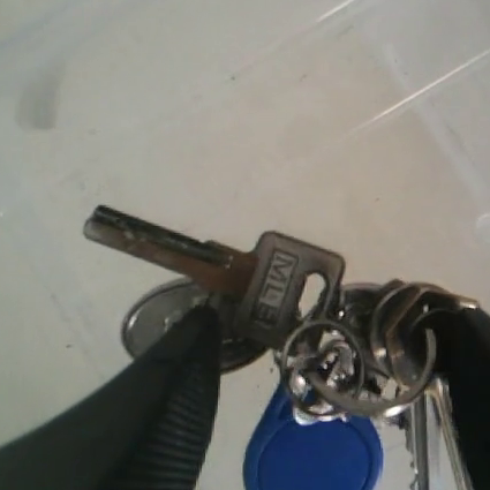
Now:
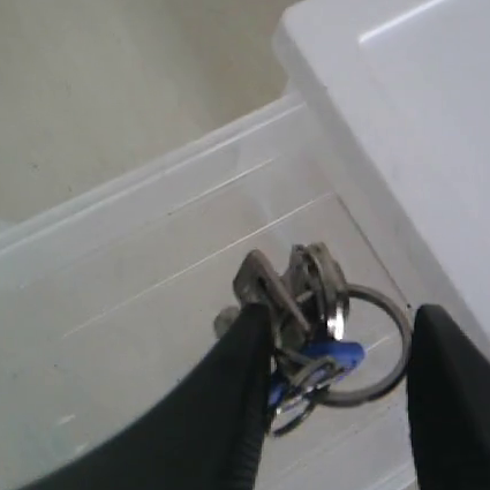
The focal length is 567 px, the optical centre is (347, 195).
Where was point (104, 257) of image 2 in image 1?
[170, 143]
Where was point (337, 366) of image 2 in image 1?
on the gripper
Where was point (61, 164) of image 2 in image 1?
[98, 13]
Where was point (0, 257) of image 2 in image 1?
[39, 147]
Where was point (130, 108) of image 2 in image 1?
out of view
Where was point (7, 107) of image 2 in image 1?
out of view
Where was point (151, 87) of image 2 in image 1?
out of view
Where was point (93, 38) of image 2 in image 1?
out of view
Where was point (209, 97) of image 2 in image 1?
out of view
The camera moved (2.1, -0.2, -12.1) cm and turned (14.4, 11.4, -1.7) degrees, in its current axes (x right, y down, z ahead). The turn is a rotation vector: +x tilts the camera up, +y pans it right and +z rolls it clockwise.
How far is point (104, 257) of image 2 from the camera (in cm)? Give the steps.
Same point in image 1: (170, 143)
Lens distortion: small
Corrected for the turn = (170, 143) rotated by (-14.4, -11.4, 1.7) degrees = (33, 281)
Parallax in x = 33 - 104 = -71 px
Pixels from centre = 33 - 347 = -314 px
Depth = (focal length * move right - pixels from centre * move ahead) / parallax = (567 * 2.1 - (-314) * (-12.1)) / (-71) = (1190.7 - 3799.4) / (-71) = -2608.7 / (-71) = 36.7 cm
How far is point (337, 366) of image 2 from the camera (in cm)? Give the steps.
Same point in image 1: it moves with the camera, so can't triangulate
Estimated depth ~ 9.8 cm
